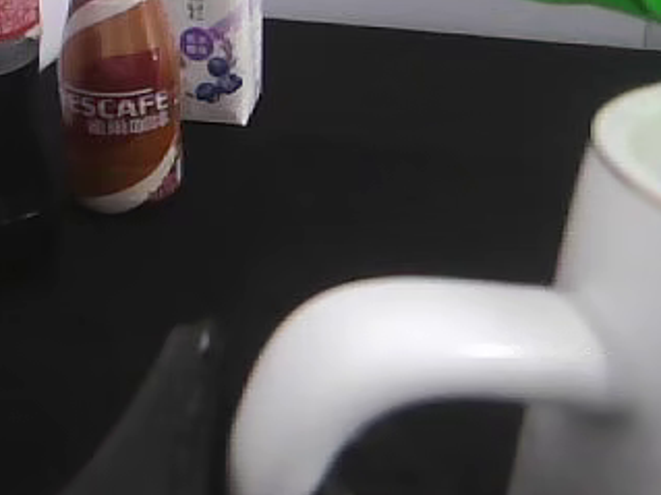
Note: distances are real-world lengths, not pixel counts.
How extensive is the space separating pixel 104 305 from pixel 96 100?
93 millimetres

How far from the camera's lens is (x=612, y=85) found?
0.594m

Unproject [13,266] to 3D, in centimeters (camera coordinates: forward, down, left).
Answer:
(39.0, 0.8, 12.3)

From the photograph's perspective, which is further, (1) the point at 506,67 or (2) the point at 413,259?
(1) the point at 506,67

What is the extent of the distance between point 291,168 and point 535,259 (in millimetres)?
125

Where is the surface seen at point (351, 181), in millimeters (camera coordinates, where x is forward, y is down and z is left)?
(477, -31, -10)

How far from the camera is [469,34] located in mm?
664

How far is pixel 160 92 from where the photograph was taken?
428 mm

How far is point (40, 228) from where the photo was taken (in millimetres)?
394

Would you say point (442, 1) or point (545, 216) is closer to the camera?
point (545, 216)

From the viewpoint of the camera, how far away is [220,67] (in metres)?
0.514

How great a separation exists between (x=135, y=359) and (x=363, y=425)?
0.279 meters

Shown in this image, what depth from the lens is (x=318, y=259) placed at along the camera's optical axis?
0.414 m

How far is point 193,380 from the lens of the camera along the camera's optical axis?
0.332 ft

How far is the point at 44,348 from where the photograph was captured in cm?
35.3

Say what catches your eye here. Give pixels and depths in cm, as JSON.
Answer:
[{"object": "small carton", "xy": [208, 5], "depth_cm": 50.0}, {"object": "Nescafe bottle", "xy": [117, 56], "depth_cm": 41.4}]

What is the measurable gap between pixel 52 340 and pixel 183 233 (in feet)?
0.284

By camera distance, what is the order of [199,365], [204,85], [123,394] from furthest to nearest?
[204,85] > [123,394] > [199,365]
